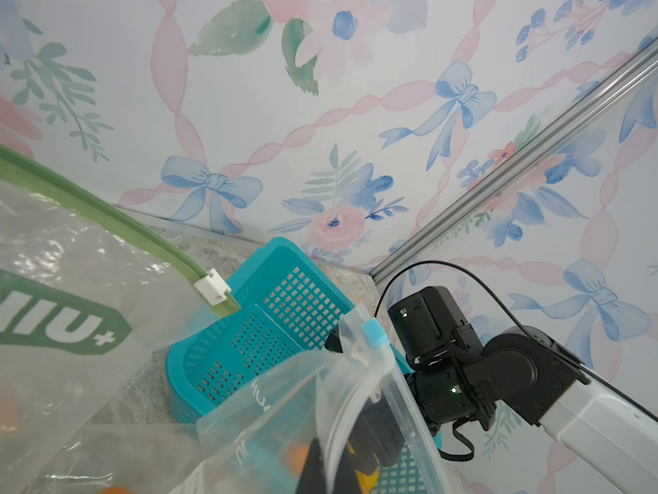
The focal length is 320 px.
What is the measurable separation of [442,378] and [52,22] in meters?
0.470

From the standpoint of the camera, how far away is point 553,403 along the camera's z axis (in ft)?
0.880

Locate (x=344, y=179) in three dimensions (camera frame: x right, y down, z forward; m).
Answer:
(0.027, -0.108, 0.572)

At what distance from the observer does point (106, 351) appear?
5.80 inches

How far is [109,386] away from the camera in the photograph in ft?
0.521

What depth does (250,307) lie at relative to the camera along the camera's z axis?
19.16 inches

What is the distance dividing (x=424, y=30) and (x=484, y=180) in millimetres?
378

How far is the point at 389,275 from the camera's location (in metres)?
0.839

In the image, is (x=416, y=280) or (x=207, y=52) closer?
(x=207, y=52)

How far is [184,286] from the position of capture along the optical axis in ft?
0.496

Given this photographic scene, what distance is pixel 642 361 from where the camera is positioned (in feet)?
1.674

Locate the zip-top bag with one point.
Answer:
[274, 415]

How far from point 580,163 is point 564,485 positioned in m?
0.547

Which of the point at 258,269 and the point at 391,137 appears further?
the point at 391,137

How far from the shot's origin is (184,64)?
357 mm

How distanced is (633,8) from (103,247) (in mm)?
745

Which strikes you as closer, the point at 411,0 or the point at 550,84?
the point at 411,0

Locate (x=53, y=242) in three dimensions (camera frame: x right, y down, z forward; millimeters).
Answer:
(-101, -1, 120)
